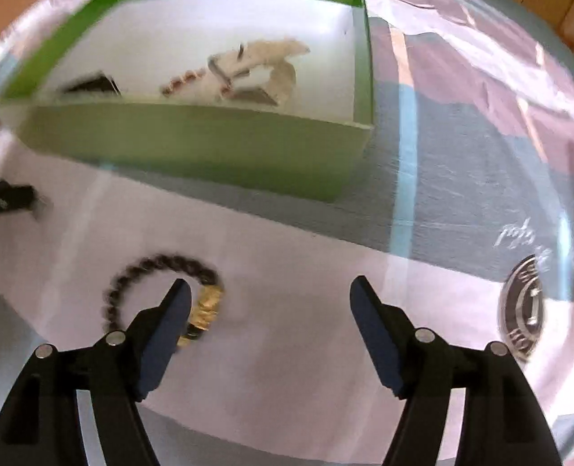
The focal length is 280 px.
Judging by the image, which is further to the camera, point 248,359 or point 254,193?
point 254,193

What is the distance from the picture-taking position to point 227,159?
0.14m

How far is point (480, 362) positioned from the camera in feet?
0.21

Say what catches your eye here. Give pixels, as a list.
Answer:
- dark bead bracelet (162, 278)

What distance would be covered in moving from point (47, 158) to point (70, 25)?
13.5cm

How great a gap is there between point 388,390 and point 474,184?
6.45 inches

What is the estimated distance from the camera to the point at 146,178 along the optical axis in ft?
0.55

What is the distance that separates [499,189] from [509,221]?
0.093 ft

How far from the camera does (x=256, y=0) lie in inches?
8.03

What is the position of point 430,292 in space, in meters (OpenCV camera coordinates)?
(0.090, 0.039, 0.155)

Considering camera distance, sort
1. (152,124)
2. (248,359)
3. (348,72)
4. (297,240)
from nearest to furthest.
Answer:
1. (152,124)
2. (248,359)
3. (297,240)
4. (348,72)

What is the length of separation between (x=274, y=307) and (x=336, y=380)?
0.06m

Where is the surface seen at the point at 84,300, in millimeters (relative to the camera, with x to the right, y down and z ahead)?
(-128, 46, 139)

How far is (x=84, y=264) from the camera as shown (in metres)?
0.15

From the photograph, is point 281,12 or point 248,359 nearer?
point 248,359

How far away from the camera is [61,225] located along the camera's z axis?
15.2 centimetres

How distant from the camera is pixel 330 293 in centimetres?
15.3

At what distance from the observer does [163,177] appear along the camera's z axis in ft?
0.56
